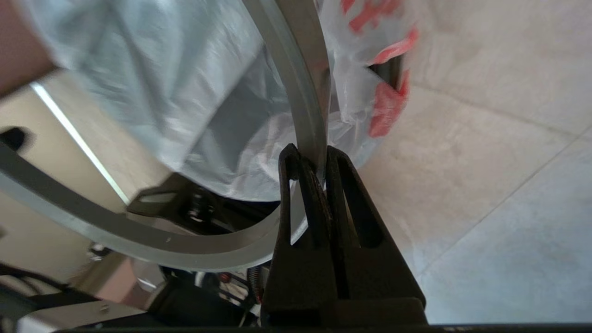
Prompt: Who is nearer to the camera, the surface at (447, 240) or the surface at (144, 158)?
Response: That would be the surface at (447, 240).

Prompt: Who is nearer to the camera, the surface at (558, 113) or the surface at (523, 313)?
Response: That would be the surface at (558, 113).

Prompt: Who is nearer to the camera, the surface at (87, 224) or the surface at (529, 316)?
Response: That would be the surface at (87, 224).

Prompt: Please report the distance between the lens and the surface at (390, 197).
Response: I'd say 58.6 centimeters.

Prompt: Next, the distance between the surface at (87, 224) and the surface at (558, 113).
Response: About 51.8 centimeters.

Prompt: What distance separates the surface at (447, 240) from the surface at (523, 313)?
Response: About 29.2 centimeters.

